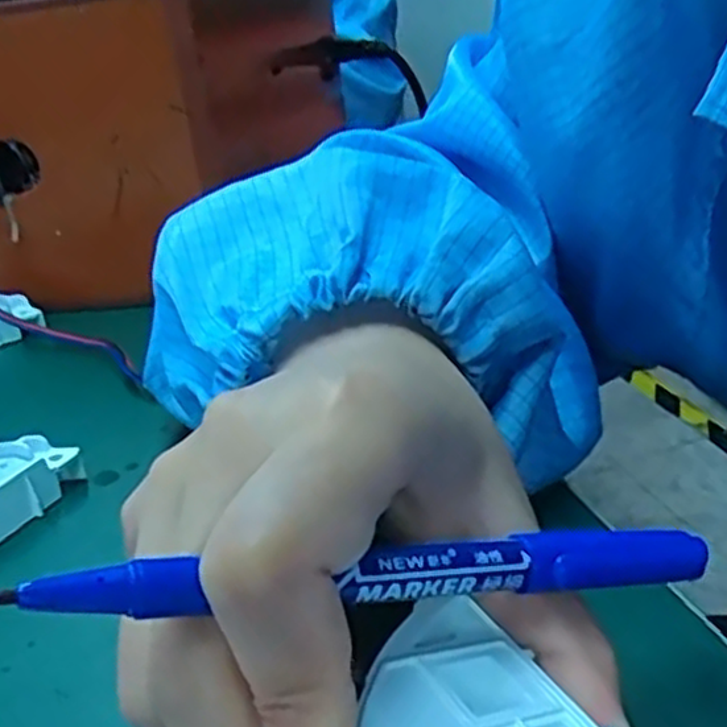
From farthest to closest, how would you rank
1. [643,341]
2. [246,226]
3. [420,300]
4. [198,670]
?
[643,341] → [246,226] → [420,300] → [198,670]

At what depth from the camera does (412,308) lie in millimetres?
226

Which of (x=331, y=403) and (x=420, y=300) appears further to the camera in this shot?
(x=420, y=300)

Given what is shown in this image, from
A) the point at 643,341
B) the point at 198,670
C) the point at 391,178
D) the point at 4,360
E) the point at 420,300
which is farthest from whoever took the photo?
the point at 4,360

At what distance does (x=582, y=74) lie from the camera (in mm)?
295

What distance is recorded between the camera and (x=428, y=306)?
0.734 feet

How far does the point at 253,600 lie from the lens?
0.126 metres

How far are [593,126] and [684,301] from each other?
7.1cm

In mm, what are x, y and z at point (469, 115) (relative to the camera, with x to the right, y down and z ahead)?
(42, -99, 352)

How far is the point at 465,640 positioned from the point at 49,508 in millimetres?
170

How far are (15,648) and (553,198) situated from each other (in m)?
0.234

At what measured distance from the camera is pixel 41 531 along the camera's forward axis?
0.912ft

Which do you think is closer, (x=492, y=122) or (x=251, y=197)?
(x=251, y=197)

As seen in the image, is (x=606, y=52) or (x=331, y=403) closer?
(x=331, y=403)

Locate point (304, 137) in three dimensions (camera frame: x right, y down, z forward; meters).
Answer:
(-0.060, -0.226, 0.883)

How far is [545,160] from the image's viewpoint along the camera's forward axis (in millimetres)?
323

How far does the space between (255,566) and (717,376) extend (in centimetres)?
24.7

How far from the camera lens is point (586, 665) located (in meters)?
0.163

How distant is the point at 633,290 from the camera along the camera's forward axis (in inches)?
12.62

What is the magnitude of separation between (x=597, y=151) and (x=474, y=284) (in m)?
0.102

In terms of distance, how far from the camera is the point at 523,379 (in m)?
0.235

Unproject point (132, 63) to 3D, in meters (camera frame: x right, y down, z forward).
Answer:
(-0.188, -0.245, 0.714)
